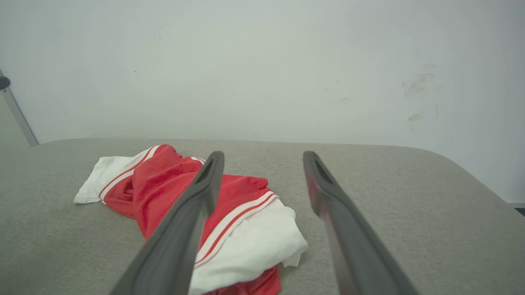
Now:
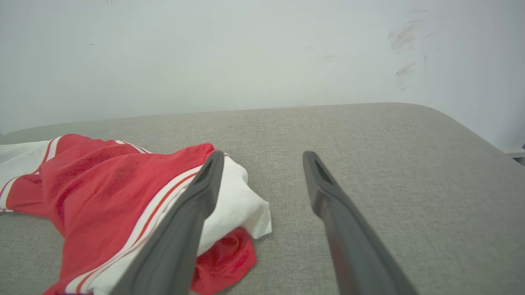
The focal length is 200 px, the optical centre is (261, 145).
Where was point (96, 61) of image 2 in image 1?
[138, 86]
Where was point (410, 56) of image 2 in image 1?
[422, 104]
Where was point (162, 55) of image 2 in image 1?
[197, 86]
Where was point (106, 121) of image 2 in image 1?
[142, 140]
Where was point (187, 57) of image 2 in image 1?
[219, 90]
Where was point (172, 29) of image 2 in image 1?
[209, 66]
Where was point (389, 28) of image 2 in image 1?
[402, 79]
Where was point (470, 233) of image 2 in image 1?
[468, 276]
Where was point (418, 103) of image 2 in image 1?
[429, 147]
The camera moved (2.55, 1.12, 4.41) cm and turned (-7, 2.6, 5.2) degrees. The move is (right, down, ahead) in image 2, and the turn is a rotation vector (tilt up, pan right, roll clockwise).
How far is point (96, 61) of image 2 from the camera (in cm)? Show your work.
Same point in image 1: (138, 86)
Lens distortion: too large to triangulate
Depth ≈ 55.8 cm
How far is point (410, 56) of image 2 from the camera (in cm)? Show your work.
Same point in image 1: (422, 104)
Lens distortion: small
Corrected for the turn = (422, 104) rotated by (7, -2.6, -5.2) degrees = (408, 65)
Parallax in y = 65 - 56 = 9 px, too small to triangulate
Depth ≈ 51.5 cm
